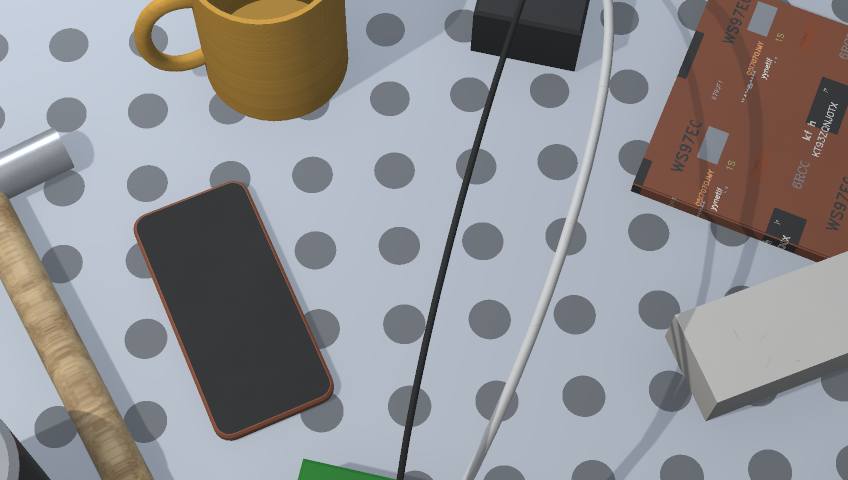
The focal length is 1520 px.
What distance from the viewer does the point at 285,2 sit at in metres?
0.961

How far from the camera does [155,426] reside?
2.798 ft

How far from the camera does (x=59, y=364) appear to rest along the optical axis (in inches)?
33.10

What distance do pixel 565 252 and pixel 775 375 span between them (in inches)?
6.74

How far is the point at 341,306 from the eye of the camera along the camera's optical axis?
0.883m

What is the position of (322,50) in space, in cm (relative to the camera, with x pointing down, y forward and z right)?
(-11.0, 88.1, -5.9)

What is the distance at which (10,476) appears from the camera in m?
0.729

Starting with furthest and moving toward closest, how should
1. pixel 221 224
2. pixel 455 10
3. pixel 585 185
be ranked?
pixel 455 10
pixel 221 224
pixel 585 185

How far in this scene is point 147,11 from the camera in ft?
2.804

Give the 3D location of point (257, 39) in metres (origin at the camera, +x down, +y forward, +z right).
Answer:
(-0.112, 0.844, -0.093)

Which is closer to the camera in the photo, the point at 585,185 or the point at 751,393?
the point at 585,185

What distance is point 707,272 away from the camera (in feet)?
2.938

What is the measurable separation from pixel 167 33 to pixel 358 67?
0.123m

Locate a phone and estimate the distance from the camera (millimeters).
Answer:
[233,310], 873 millimeters

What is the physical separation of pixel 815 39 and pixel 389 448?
372mm

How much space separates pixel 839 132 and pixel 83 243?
1.508ft

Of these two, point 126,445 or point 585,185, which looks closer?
point 585,185

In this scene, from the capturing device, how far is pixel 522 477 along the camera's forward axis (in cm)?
84.4
